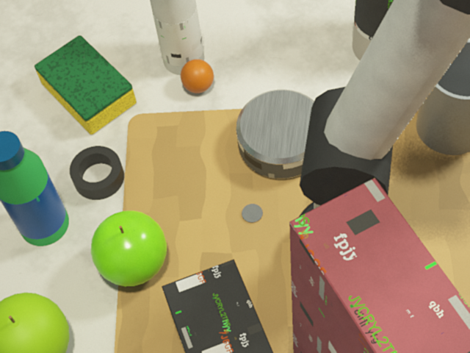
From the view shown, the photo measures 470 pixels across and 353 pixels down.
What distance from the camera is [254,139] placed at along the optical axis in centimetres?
81.6

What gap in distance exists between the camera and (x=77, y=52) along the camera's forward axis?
2.923 feet

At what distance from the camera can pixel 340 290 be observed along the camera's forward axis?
1.512 feet

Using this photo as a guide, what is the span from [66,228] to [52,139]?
0.105 meters

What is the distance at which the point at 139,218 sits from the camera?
75.7cm

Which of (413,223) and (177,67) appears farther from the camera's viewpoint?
(177,67)

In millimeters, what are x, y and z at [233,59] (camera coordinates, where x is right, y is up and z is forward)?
(-2, 122, 912)

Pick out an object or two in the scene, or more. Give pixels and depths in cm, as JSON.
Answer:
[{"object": "coin", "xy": [252, 213], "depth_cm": 81.4}, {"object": "mug", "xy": [448, 109], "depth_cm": 77.6}]

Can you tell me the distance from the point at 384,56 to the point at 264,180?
1.074 feet

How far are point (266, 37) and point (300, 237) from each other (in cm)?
48.1

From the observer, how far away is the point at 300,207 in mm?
816

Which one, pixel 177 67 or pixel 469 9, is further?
pixel 177 67

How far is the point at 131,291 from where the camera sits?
78.4 cm

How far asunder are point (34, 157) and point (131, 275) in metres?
0.129

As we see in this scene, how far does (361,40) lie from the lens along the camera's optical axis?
2.864 ft

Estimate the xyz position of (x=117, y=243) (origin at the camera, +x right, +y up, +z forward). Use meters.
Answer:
(-0.099, -0.056, 0.742)

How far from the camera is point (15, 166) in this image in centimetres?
71.8

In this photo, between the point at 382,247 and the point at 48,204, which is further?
the point at 48,204
